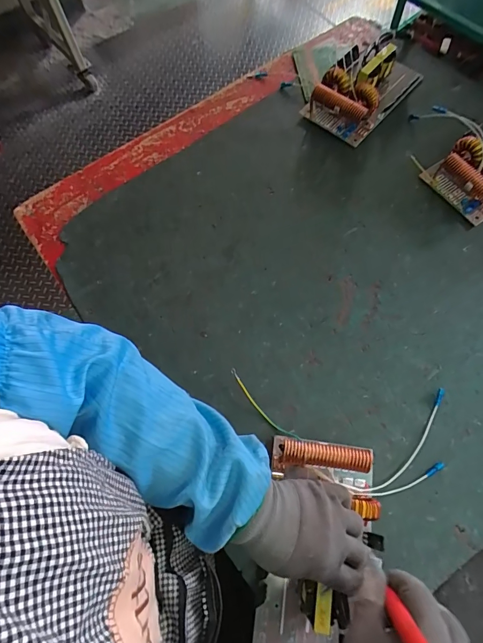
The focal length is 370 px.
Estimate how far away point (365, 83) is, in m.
0.610
